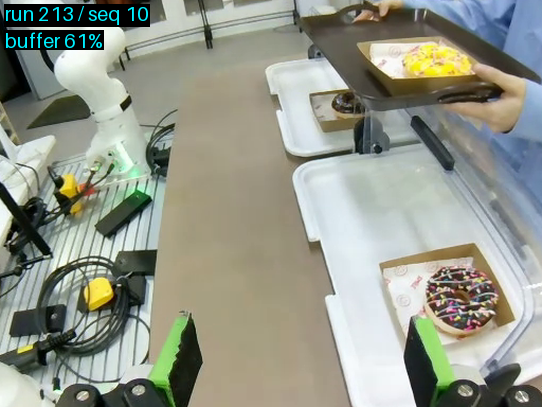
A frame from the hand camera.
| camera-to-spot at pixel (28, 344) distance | 64.5 cm. |
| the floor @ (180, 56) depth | 376.2 cm. |
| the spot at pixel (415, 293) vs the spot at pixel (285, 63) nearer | The spot at pixel (415, 293). |
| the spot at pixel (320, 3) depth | 379.4 cm. |
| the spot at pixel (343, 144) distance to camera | 70.9 cm. |
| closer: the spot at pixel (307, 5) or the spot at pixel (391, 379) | The spot at pixel (391, 379). |
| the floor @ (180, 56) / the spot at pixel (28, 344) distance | 364.0 cm. |
